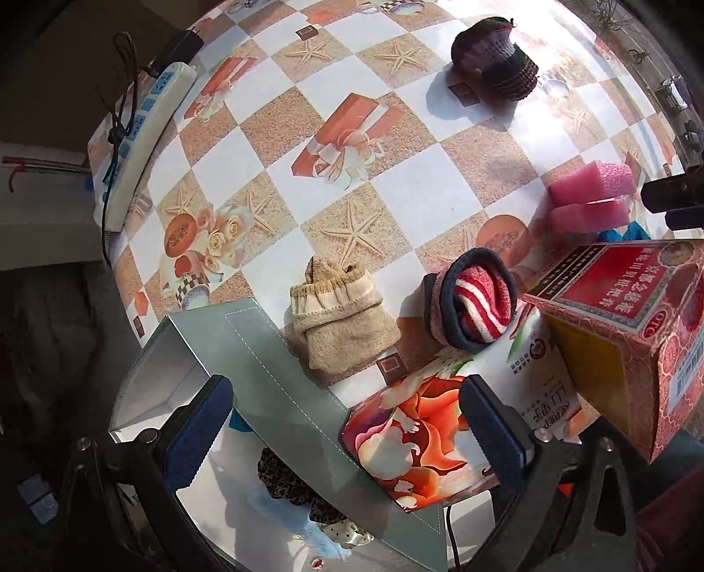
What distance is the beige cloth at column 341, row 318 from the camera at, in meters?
0.165 m
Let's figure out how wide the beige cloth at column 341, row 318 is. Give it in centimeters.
5.8 cm
